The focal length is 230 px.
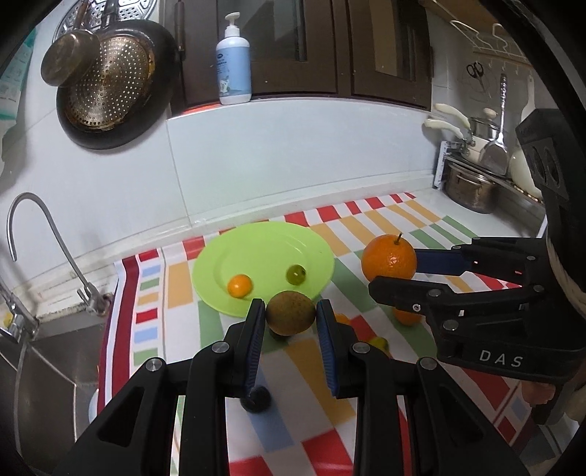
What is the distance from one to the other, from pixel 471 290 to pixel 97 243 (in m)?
0.685

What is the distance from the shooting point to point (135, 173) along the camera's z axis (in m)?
0.303

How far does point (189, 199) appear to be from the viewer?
37.5 centimetres

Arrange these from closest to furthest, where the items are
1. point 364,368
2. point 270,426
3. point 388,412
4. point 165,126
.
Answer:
point 388,412, point 364,368, point 270,426, point 165,126

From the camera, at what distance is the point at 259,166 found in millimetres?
398

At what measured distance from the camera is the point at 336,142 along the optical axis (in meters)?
0.431

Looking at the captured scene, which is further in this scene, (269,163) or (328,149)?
(328,149)

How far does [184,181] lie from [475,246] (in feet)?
1.356

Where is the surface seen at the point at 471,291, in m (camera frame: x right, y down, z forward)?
(0.296, 0.069, 0.275)

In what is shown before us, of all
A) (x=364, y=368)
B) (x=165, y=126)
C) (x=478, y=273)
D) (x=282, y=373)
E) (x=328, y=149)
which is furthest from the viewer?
(x=328, y=149)

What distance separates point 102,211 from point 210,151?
0.233 meters

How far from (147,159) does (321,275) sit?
0.341 metres

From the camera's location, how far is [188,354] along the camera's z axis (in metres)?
0.234

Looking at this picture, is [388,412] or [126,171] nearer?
[388,412]

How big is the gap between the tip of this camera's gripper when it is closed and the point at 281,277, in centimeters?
20.2

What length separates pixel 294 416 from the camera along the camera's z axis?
0.575ft

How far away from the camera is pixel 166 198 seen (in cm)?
35.3

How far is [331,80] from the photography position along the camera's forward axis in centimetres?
40.4

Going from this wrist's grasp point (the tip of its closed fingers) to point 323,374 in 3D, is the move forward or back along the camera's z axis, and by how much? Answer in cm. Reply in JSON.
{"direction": "forward", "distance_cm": 8.2}

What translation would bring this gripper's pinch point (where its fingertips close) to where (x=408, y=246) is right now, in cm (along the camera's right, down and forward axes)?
(8.2, -3.7, 1.1)

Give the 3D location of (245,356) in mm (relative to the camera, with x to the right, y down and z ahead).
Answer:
(-17, 39, 74)

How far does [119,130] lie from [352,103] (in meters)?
0.440

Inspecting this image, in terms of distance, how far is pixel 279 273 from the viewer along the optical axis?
0.338 meters

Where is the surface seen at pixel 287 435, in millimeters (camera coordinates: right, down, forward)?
(-3, 177, 159)

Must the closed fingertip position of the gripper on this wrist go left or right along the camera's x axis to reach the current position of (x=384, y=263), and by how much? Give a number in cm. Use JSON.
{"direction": "right", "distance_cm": 6.1}

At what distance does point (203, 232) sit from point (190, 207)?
0.177 ft

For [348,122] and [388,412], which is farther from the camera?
[348,122]
